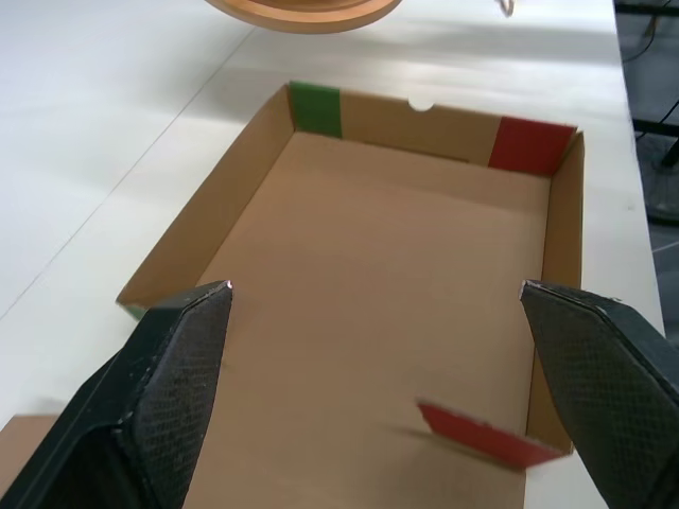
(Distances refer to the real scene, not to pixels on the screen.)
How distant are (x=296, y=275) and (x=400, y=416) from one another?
107 mm

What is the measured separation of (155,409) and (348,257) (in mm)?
217

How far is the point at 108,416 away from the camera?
0.184ft

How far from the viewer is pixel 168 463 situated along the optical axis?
0.211ft

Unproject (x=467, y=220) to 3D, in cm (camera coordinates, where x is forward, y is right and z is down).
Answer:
(29.1, 8.7, -2.5)

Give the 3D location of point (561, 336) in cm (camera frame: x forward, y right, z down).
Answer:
(8.3, 4.4, 1.6)

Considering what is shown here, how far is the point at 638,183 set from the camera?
30.4cm

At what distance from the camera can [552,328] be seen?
0.087 meters

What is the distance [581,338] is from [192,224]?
234mm

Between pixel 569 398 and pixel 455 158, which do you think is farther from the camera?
pixel 455 158

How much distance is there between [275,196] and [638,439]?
281mm

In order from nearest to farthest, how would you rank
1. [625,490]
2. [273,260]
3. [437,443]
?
[625,490], [437,443], [273,260]

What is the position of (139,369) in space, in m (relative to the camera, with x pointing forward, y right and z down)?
(0.062, -0.030, 0.017)

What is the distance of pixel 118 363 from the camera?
0.064 metres

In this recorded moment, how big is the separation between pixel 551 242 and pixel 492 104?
6.40 inches

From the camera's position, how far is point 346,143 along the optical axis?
344 mm

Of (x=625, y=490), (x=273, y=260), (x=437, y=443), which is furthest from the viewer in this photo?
(x=273, y=260)

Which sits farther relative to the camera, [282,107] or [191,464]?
[282,107]

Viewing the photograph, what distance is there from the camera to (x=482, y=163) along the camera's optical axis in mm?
317

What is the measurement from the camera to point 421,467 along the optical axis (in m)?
0.200

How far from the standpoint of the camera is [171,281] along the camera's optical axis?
253 mm

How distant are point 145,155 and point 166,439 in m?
0.343

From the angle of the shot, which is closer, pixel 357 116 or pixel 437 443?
pixel 437 443
